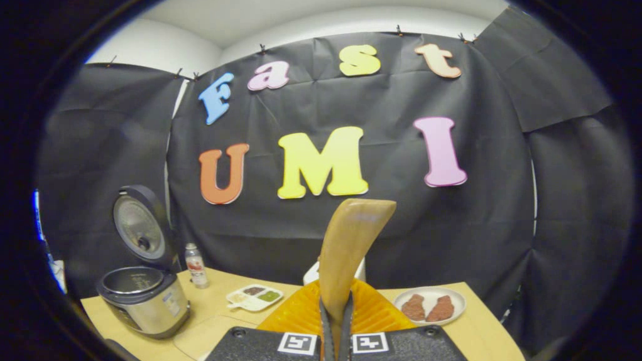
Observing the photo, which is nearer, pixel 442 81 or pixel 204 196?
pixel 442 81

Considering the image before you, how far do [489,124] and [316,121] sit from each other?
774 millimetres

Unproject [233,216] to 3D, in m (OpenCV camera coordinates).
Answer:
(-0.396, 0.174, 0.833)

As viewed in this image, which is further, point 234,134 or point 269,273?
point 234,134

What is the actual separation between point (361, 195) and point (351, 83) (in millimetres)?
591

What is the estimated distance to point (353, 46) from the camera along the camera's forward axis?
881 millimetres

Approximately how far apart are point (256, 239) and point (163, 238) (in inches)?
18.67

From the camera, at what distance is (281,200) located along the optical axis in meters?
0.803

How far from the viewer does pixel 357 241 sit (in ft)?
0.306

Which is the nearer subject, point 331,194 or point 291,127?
point 331,194

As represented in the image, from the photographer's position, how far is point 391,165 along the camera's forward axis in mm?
718

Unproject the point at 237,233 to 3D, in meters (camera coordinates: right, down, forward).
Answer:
(-0.378, 0.262, 0.816)

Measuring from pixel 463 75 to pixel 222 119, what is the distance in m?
1.252

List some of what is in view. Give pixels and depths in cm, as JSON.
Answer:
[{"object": "small bottle", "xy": [196, 265], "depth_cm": 54.9}, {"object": "plate", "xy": [431, 304], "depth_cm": 39.2}]

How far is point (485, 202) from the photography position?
58.3 centimetres

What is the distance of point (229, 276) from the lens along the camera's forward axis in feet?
2.275

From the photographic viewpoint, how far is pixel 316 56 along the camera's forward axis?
0.908 metres

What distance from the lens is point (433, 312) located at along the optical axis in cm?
34.6
